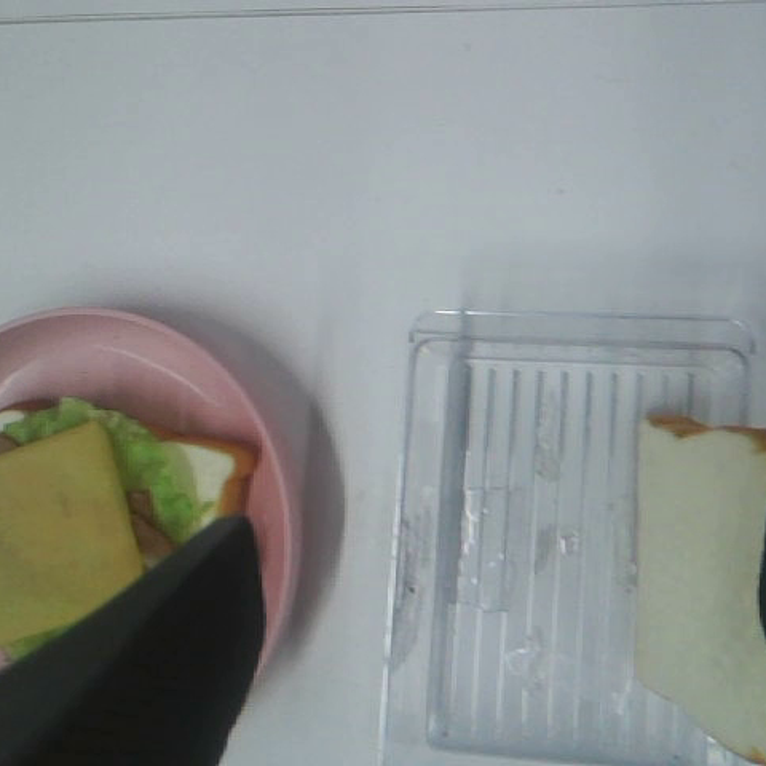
Question: How far ahead of your fingertips is the cheese seen at 61,551, counting only the way the gripper faces? A rough figure will do.
Answer: 19 cm

Question: Which way is the cheese seen at 61,551 from the fingertips, left or right, and how far? A rough figure will do.
Answer: left by 18 cm

Question: How big is the gap between the gripper tips and the bread slice seen at 707,479? A rough figure will do.
Answer: 17 cm

Question: Robot, how far forward along the tool axis is the pink plate seen at 118,359 from your fingertips? A rough figure will do.
Answer: 25 cm

